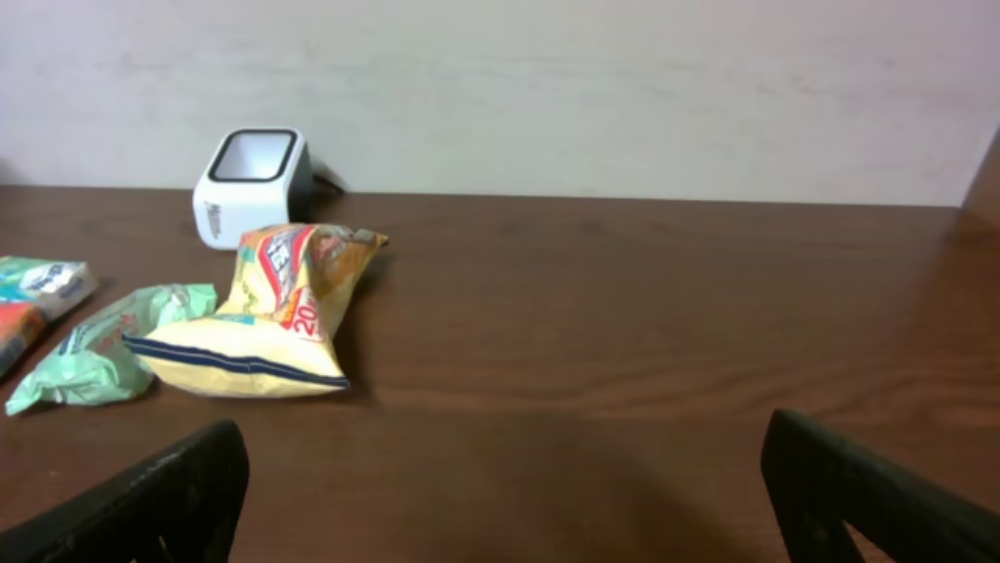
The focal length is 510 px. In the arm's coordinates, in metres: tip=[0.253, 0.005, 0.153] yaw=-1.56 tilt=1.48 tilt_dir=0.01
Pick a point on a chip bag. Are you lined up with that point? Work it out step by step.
Chip bag: at (252, 351)
Spot straight below the gripper: below the picture
Gap right in the picture: about -0.140 m
Gap up in the picture: about 0.164 m
Picture right, in the arm's axes = (cos(yaw), sin(yaw)) = (cos(-1.56), sin(-1.56)) = (0.011, -1.000)
Picture up, in the arm's axes = (-sin(yaw), cos(yaw)) = (1.000, 0.011)
Move = gap right * picture right + gap up * picture up = -0.140 * (0.011, -1.000) + 0.164 * (1.000, 0.011) = (0.162, 0.142) m
New position = tip + move = (0.253, 0.005) + (0.162, 0.142) = (0.415, 0.147) m
Length of the move = sqrt(0.162^2 + 0.142^2) = 0.215 m
Lined up (within 0.02 m)? 0.215 >= 0.02, so no
